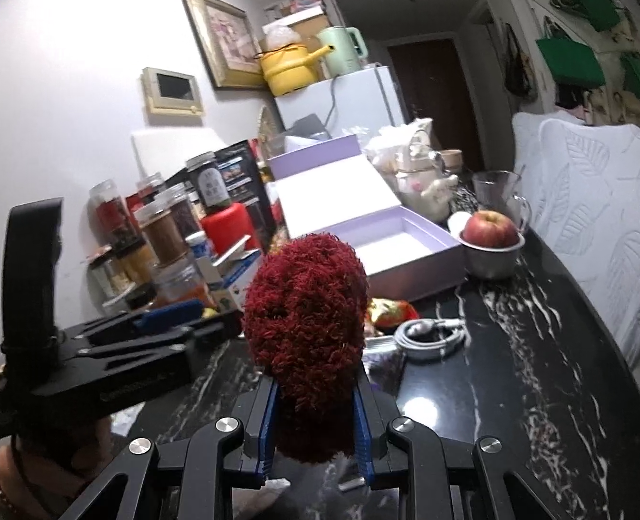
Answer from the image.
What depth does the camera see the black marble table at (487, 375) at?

About 0.229 m.

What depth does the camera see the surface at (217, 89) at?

About 0.902 m.

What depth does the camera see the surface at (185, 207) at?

About 0.462 m.

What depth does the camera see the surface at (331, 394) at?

About 0.098 m.

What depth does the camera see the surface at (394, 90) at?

About 1.043 m.

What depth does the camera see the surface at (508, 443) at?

About 0.161 m.

